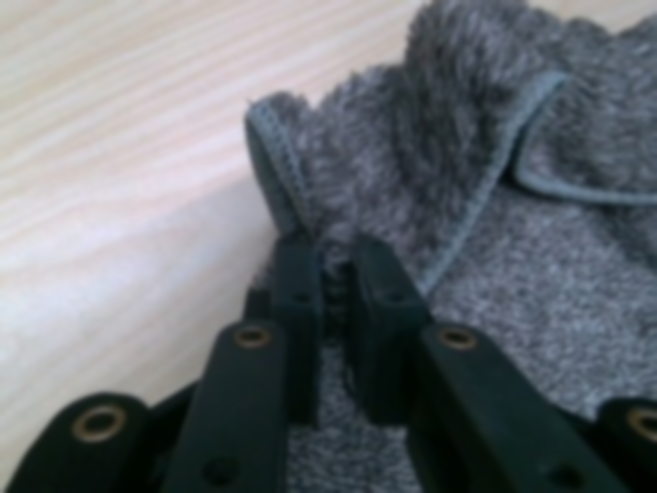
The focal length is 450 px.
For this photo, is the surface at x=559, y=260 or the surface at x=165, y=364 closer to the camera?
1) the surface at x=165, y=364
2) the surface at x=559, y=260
1
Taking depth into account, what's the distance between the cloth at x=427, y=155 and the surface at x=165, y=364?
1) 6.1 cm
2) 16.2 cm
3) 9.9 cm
3
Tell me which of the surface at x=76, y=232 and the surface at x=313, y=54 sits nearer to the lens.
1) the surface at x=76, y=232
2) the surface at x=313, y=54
1
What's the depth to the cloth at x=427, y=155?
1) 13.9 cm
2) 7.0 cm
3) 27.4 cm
1
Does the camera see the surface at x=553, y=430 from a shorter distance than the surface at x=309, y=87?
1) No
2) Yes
2
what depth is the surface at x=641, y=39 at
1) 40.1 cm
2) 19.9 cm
2
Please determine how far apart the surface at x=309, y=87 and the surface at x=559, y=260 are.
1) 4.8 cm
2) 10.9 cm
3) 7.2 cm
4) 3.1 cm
2
